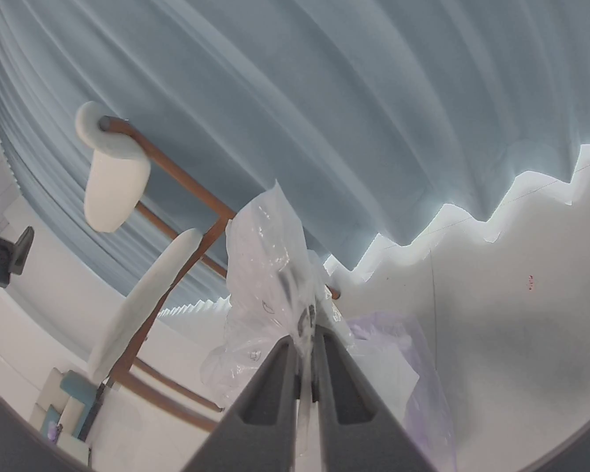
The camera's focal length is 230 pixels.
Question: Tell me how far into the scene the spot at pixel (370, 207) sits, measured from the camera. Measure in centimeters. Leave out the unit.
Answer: 52.0

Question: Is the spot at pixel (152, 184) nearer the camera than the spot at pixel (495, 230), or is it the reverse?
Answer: spot at pixel (495, 230)

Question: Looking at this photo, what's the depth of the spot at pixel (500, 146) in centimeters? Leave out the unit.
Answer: 34.8

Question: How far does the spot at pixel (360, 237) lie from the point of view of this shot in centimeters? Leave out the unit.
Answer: 64.9

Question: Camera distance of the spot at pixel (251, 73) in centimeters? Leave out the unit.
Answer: 35.9

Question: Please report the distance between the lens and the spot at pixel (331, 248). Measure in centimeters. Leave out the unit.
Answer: 64.1

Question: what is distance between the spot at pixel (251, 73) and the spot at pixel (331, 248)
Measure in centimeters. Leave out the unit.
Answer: 47.2

